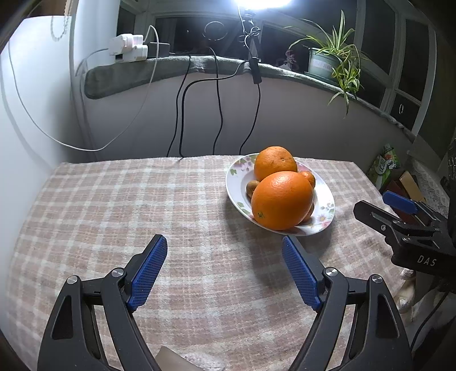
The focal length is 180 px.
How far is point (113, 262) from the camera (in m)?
0.167
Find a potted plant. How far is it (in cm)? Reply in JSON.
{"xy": [336, 62], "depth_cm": 35.1}
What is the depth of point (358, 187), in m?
0.336
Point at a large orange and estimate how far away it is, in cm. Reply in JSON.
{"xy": [282, 199], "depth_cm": 16.3}
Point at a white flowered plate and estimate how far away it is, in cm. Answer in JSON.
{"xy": [239, 173], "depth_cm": 27.8}
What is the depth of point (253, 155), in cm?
30.7
